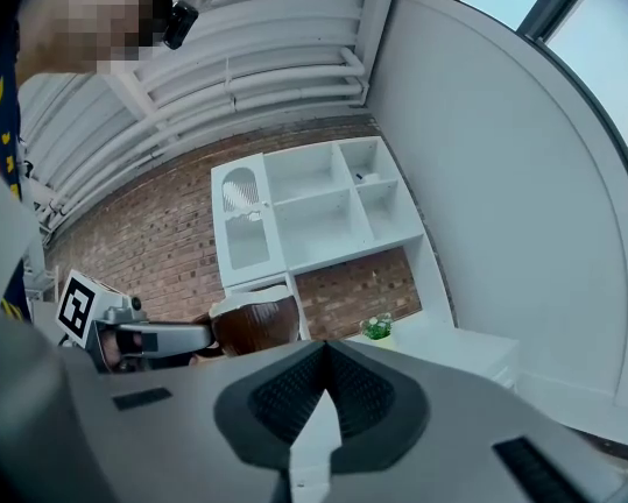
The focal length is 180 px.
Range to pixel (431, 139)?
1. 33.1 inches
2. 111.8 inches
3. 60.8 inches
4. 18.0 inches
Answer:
1. 33.1 inches
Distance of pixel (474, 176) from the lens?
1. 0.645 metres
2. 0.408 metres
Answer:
1. 0.645 metres
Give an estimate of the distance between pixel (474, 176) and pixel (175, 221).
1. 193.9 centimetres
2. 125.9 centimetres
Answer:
1. 193.9 centimetres
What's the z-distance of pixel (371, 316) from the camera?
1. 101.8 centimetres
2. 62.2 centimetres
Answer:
1. 101.8 centimetres
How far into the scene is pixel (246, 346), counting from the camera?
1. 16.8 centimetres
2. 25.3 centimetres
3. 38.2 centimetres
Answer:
1. 16.8 centimetres
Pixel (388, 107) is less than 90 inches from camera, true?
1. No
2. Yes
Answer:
2. Yes
